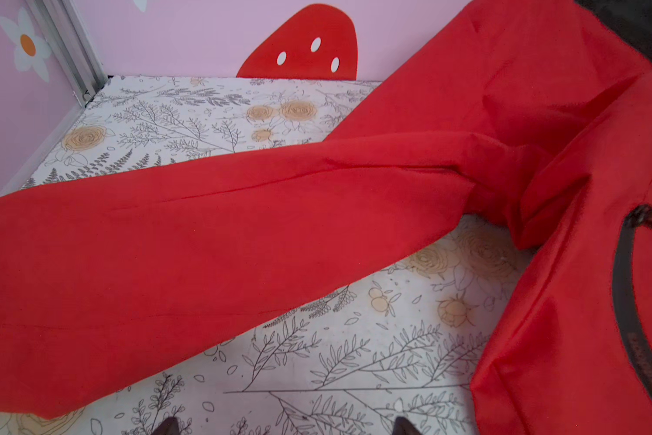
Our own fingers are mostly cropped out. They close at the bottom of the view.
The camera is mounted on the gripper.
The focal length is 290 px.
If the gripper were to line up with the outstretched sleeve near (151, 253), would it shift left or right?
left
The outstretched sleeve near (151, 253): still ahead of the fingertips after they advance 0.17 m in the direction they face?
no
